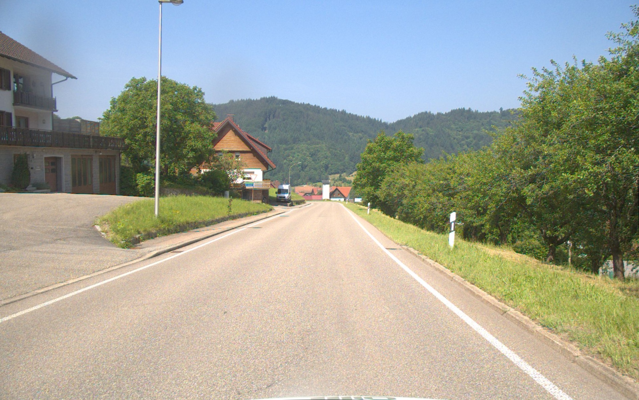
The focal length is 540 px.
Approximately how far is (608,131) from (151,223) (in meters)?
15.0

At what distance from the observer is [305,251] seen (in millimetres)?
15544

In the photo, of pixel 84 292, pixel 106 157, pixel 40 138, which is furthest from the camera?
pixel 106 157

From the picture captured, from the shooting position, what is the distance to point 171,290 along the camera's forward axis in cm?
904

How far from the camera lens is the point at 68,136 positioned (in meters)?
40.8

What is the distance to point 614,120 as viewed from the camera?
12.3 meters

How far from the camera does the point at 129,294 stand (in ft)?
28.2

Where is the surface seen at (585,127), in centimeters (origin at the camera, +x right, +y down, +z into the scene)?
(573, -145, 1180)

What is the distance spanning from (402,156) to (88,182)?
30249 mm

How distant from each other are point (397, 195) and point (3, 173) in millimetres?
30936

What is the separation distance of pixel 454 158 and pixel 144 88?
118 feet

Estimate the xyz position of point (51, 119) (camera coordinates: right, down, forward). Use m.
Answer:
(-24.01, -6.41, 47.16)

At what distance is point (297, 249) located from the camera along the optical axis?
16.0 metres

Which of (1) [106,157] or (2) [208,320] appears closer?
(2) [208,320]

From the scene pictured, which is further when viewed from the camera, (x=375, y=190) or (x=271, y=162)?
(x=271, y=162)

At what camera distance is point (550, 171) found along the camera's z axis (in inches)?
476

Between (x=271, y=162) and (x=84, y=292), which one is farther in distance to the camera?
(x=271, y=162)

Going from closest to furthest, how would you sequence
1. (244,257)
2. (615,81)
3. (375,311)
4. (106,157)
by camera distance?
(375,311)
(615,81)
(244,257)
(106,157)

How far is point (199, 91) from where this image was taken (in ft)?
187

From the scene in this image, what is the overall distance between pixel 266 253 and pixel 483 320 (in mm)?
8890

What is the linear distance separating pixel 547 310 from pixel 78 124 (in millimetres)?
48472

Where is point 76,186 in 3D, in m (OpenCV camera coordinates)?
(-20.37, -0.80, 44.13)

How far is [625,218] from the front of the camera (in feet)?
41.3
